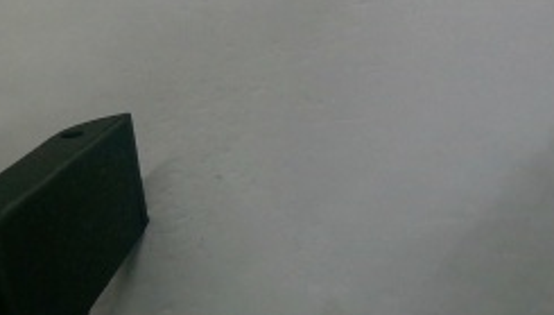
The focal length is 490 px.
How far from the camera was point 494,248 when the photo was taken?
9.2 centimetres

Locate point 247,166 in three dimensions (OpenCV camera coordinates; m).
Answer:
(-0.006, 0.002, 0.104)

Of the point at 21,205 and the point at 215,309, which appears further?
the point at 215,309

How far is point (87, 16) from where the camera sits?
0.123 m

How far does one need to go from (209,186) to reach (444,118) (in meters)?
0.052

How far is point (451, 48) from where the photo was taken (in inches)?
4.34

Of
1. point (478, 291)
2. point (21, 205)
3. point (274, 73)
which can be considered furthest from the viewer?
point (274, 73)

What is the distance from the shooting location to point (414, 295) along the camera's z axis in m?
0.090

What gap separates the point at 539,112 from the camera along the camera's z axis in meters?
0.102

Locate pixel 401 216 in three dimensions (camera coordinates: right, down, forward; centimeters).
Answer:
(2.5, 1.2, 9.6)

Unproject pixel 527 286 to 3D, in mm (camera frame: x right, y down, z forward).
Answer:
(48, 25, 88)

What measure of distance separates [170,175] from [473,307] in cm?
6.5

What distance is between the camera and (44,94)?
116 millimetres

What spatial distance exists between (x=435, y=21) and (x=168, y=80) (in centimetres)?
6.4

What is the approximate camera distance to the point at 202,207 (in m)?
0.101

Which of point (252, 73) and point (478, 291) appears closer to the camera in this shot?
point (478, 291)

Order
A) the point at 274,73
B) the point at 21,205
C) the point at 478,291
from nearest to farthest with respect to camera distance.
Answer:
the point at 21,205, the point at 478,291, the point at 274,73

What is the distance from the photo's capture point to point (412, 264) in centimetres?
9.2

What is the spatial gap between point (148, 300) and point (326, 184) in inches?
1.58

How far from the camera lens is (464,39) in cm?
11.1

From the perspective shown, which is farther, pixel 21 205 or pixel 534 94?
pixel 534 94

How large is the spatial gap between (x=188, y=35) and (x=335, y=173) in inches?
1.92

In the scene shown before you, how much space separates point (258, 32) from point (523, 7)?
2.56 inches
